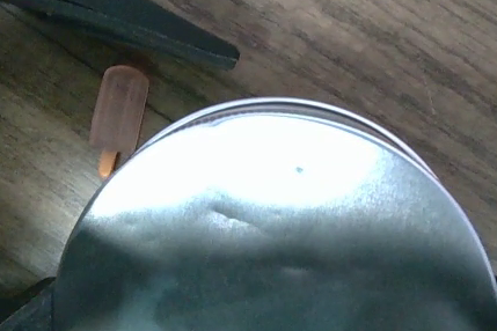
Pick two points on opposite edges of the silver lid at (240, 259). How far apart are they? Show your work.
Real size ~ 7.5 cm
Edge pixels: (63, 259), (487, 259)
Size in the image = 487 - 63 = 424 px
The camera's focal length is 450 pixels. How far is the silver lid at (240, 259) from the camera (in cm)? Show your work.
Distance = focal length * real size / size in the image = 450 * 7.5 / 424 = 8.0 cm
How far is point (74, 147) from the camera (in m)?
0.151
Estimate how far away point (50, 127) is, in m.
0.151
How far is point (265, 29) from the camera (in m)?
0.146
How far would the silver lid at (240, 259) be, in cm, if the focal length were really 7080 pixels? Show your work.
Distance = focal length * real size / size in the image = 7080 * 7.5 / 424 = 125.2 cm
